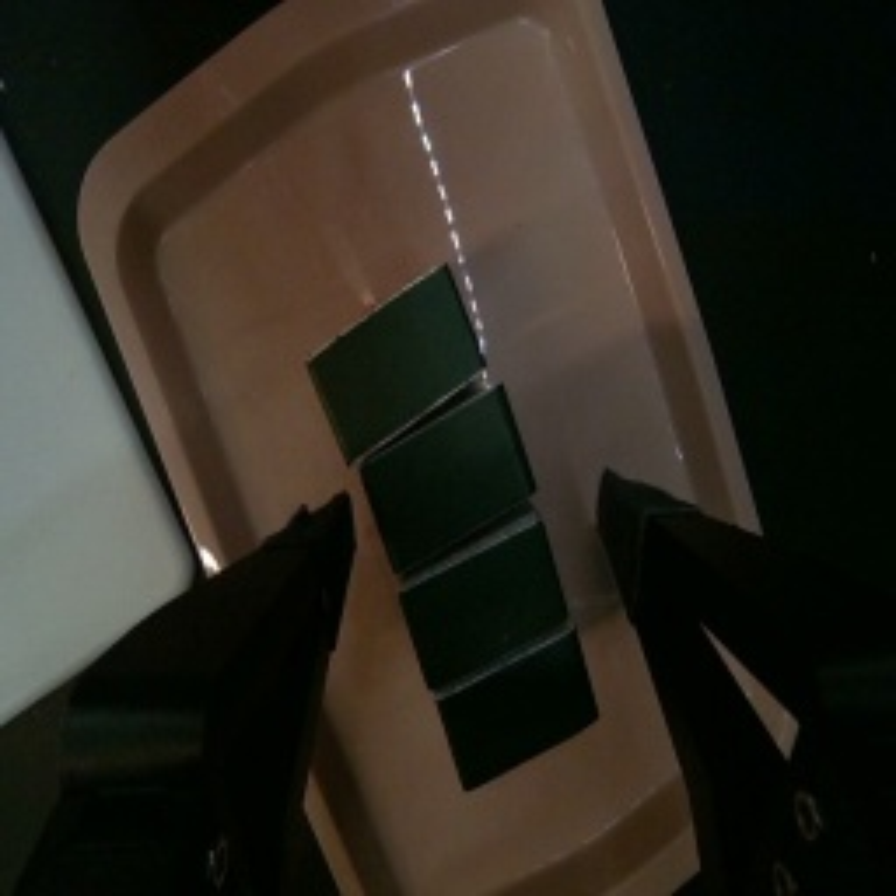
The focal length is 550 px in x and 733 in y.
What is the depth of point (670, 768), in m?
0.179
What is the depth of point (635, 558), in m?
0.125
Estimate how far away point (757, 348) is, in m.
0.174
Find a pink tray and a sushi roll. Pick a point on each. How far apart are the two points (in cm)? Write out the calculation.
Pink tray: at (211, 211), depth: about 16.1 cm
Sushi roll: at (456, 474), depth: about 12.6 cm
Difference across the image: about 9.2 cm
Depth difference = 16.1 - 12.6 = 3.5 cm
Distance = sqrt(difference across the image^2 + depth difference^2) = sqrt(9.2^2 + 3.5^2) = 9.8 cm
